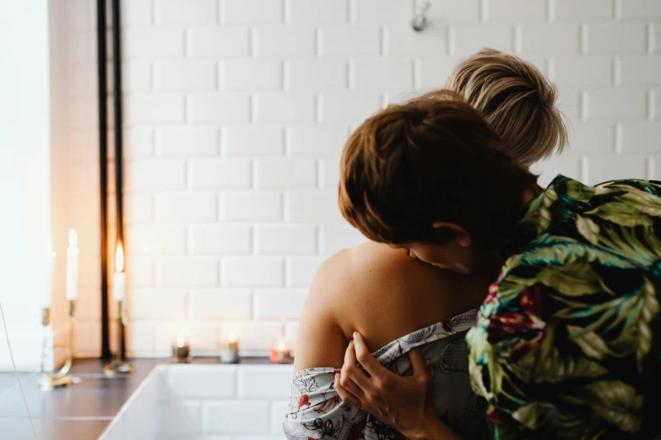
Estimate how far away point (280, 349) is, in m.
1.647
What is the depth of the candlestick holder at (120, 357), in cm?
155.3
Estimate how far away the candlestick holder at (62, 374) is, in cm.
133.6
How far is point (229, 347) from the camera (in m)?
1.626
